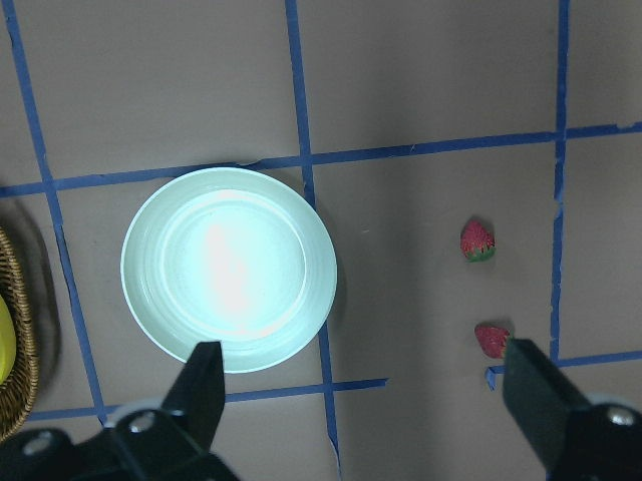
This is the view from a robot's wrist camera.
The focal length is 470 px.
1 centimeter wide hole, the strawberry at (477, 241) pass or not no
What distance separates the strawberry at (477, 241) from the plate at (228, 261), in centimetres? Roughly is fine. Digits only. 24
